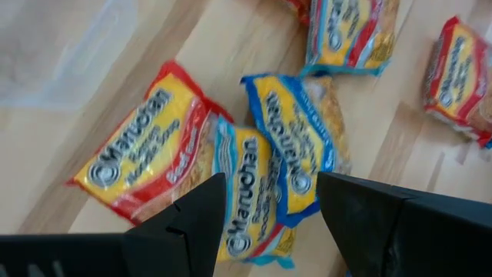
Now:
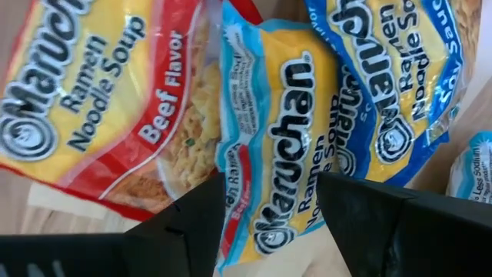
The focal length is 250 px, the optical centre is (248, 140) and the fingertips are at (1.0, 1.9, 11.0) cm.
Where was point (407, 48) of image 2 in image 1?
[302, 140]
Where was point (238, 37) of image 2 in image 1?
[224, 129]
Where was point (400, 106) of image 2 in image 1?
[301, 165]
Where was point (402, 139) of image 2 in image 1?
[305, 183]
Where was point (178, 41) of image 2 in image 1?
[195, 131]
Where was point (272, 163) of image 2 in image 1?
[237, 189]
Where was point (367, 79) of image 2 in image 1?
[283, 151]
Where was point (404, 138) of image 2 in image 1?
[306, 183]
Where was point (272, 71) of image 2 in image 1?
[239, 144]
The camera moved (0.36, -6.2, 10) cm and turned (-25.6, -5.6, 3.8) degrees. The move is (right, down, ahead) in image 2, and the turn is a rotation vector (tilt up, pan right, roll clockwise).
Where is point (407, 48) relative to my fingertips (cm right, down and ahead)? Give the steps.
In image 1: (302, 140)
Lens distortion: small
With the camera's turn undone = (302, 140) rotated by (25.6, 5.6, -3.8) degrees = (332, 13)
Parallax in x = 332 - 407 = -75 px
Pixels from centre = 332 - 248 = 84 px
Depth = (focal length * move right - pixels from centre * move ahead) / parallax = (250 * 0.36 - 84 * 10) / (-75) = (90 - 840) / (-75) = -750 / (-75) = 10.0 cm
Right of the camera = (x - centre x) * depth / focal length = (407 - 248) * 10.0 / 250 = 6.4 cm
Down from the camera = (y - centre y) * depth / focal length = (48 - 140) * 10.0 / 250 = -3.7 cm
From the fingertips = (right, down, depth) - fingertips = (6.4, -3.7, 10.0) - (1.0, 1.9, 11.0) = (5.4, -5.6, -1.0) cm
Between the fingers? no
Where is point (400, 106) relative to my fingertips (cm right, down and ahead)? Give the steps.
In image 1: (301, 165)
Lens distortion: small
With the camera's turn undone = (301, 165) rotated by (25.6, 5.6, -3.8) degrees = (329, 44)
Parallax in x = 329 - 400 = -71 px
Pixels from centre = 329 - 248 = 81 px
Depth = (focal length * move right - pixels from centre * move ahead) / parallax = (250 * 0.36 - 81 * 10) / (-71) = (90 - 810) / (-71) = -720 / (-71) = 10.1 cm
Right of the camera = (x - centre x) * depth / focal length = (400 - 248) * 10.1 / 250 = 6.1 cm
Down from the camera = (y - centre y) * depth / focal length = (106 - 140) * 10.1 / 250 = -1.4 cm
From the fingertips = (right, down, depth) - fingertips = (6.1, -1.4, 10.1) - (1.0, 1.9, 11.0) = (5.1, -3.3, -0.9) cm
Between the fingers? no
